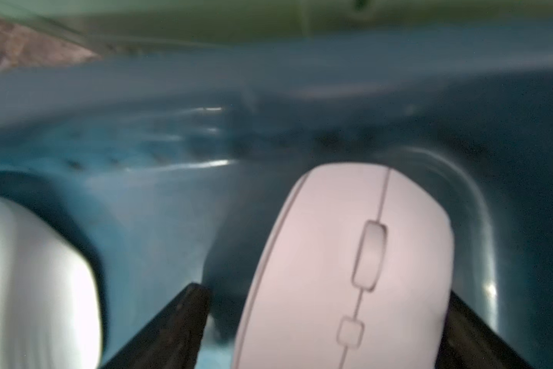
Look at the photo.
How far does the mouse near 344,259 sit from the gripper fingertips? Approx. 3.9 cm
